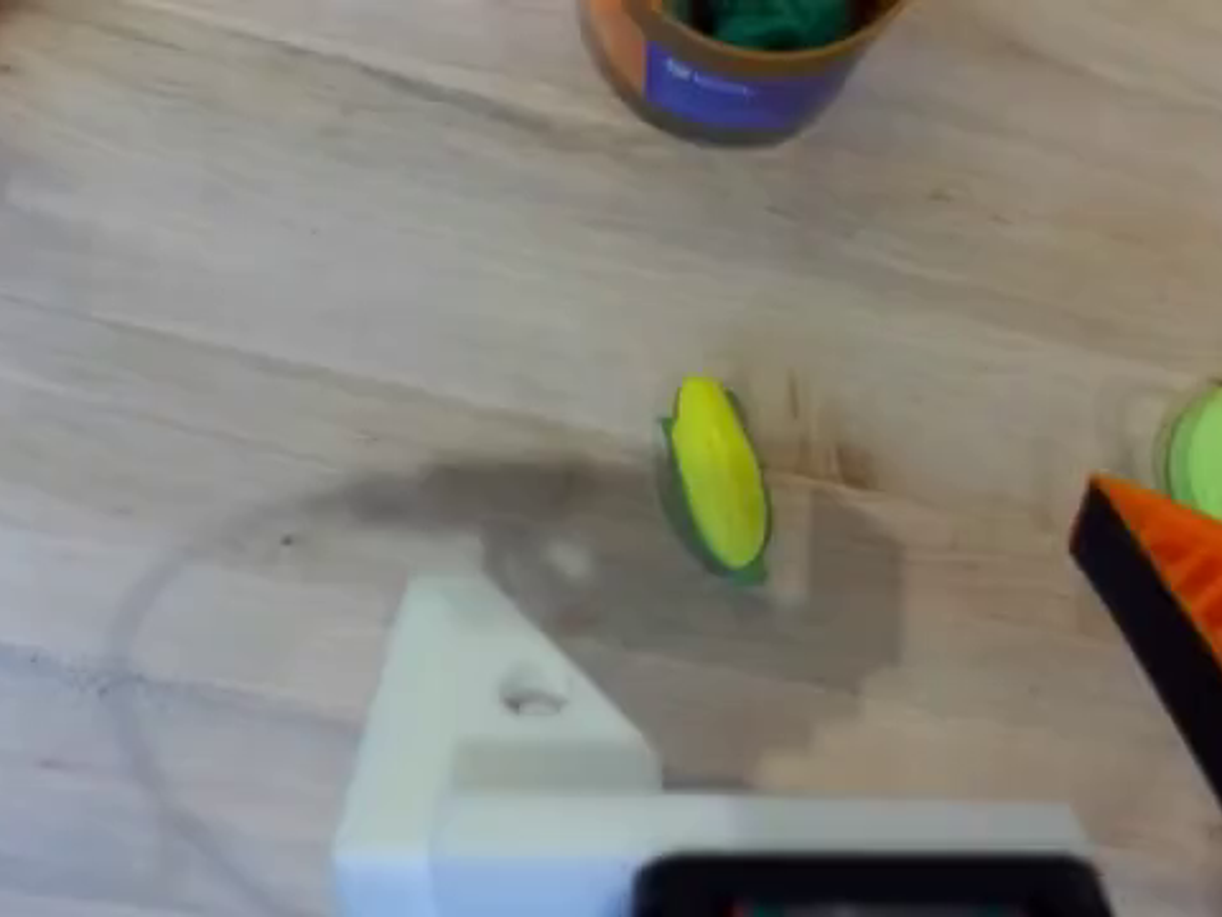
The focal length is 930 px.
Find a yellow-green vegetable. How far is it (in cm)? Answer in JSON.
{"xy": [716, 477], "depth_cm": 39.1}
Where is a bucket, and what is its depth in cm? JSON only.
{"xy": [724, 52], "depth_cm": 33.8}
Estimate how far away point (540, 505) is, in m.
0.41
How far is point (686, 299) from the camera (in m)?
0.43
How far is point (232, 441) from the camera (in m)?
0.40
